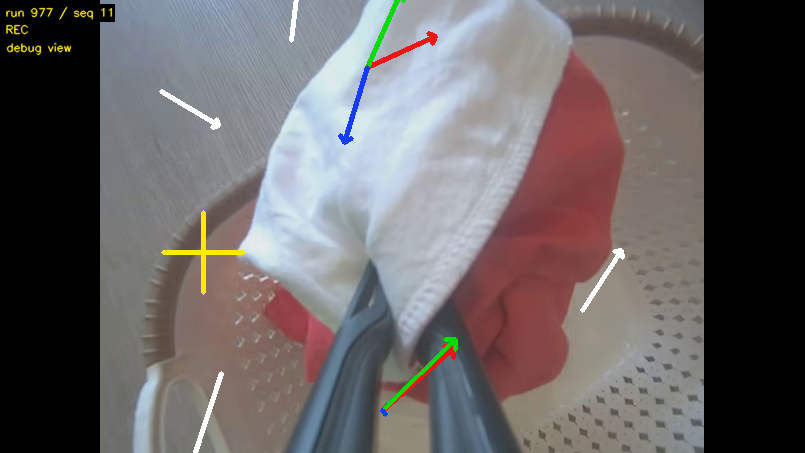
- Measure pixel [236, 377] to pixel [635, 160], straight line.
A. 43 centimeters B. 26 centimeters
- B. 26 centimeters
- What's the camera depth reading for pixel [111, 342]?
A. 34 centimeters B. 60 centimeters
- A. 34 centimeters
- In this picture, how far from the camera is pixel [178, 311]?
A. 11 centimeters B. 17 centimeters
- B. 17 centimeters
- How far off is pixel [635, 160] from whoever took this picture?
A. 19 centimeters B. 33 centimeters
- A. 19 centimeters
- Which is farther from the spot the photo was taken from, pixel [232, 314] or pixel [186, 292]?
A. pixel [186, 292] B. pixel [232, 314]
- B. pixel [232, 314]
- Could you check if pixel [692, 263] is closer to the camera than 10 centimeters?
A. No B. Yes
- A. No
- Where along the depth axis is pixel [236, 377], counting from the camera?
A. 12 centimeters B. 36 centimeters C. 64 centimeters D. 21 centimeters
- D. 21 centimeters
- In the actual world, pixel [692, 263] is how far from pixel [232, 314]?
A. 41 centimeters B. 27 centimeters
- B. 27 centimeters
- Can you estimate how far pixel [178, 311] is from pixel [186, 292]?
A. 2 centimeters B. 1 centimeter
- B. 1 centimeter
